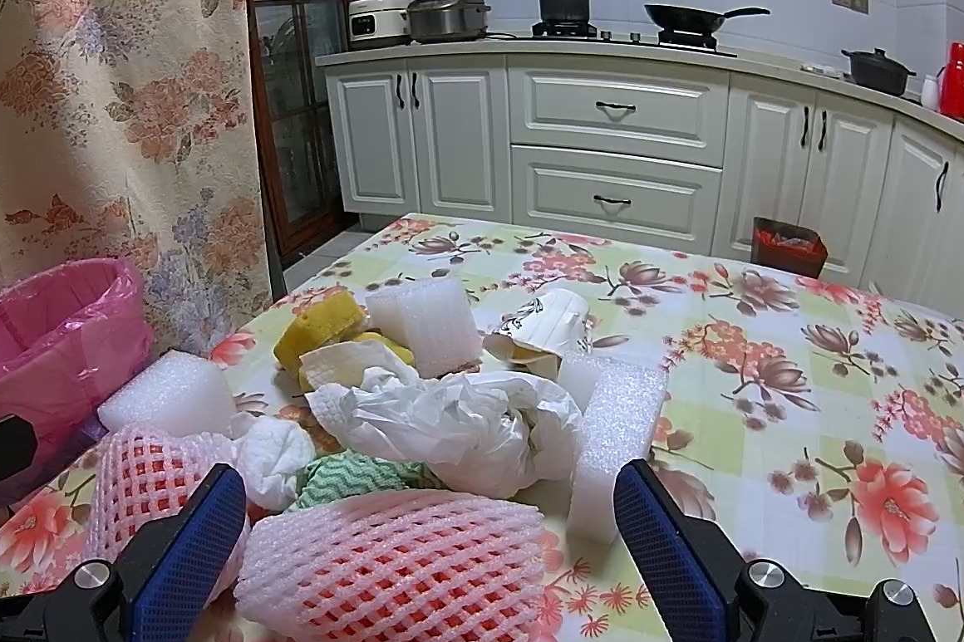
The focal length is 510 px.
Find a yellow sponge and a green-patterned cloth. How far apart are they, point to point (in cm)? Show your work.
Yellow sponge: at (333, 316), depth ≈ 33.4 cm
Green-patterned cloth: at (342, 474), depth ≈ 24.2 cm
Offset in the image plane ≈ 8.3 cm
Depth offset = 33.4 - 24.2 = 9.2 cm
Distance = √(offset in the image plane² + depth offset²) = √(8.3² + 9.2²) = 12.4 cm
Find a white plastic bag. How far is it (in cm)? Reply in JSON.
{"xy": [494, 433], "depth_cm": 23.2}
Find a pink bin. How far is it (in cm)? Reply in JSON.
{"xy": [61, 339], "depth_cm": 29.1}
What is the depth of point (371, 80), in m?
1.760
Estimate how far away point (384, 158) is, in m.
1.933
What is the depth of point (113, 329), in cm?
33.5
